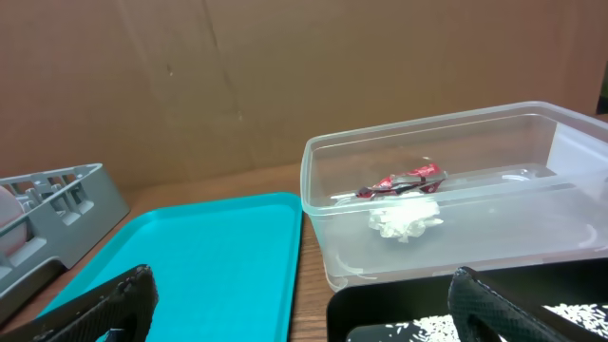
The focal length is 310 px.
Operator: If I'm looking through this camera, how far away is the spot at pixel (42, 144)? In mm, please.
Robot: About 654 mm from the camera.
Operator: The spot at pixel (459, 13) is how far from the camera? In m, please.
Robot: 0.509 m or so.
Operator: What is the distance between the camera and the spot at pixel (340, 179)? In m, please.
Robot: Maybe 0.463 m.
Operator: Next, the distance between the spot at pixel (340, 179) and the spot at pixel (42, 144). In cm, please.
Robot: Around 64.7 cm, point to point.
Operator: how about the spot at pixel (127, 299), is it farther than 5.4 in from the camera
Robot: No.
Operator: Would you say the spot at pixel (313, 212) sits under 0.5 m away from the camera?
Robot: Yes.
